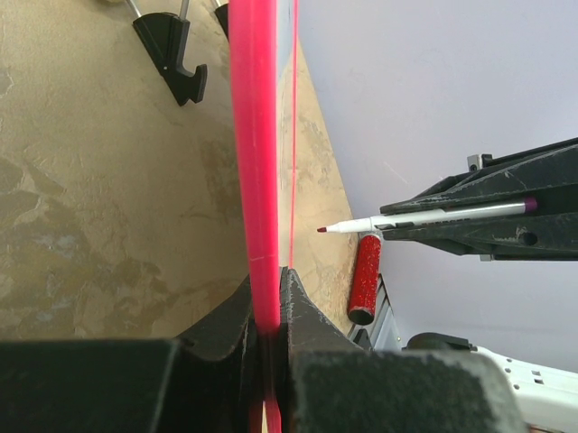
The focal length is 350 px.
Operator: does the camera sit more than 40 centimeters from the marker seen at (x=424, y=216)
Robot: no
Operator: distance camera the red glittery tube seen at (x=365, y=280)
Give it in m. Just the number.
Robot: 0.577
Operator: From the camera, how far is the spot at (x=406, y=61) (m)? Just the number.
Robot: 0.617
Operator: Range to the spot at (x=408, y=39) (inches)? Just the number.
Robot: 24.0
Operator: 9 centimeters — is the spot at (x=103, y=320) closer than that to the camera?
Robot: no
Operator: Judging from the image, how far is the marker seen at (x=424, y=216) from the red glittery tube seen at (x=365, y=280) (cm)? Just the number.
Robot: 37.1
